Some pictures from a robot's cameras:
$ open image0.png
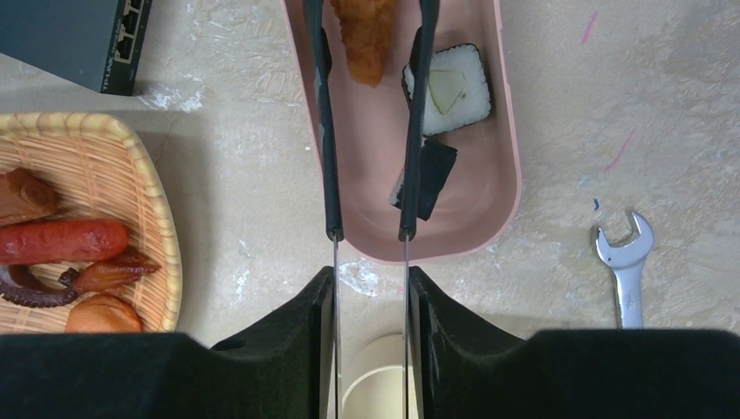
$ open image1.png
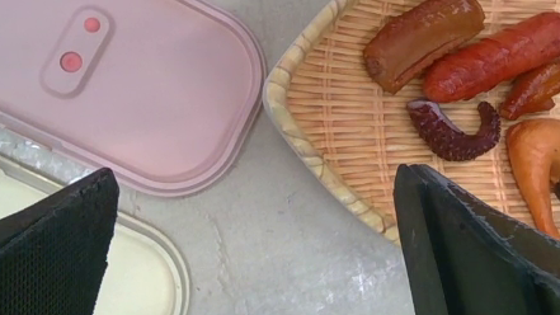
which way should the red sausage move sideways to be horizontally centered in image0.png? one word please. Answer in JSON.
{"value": "right"}
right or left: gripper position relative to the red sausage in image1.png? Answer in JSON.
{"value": "left"}
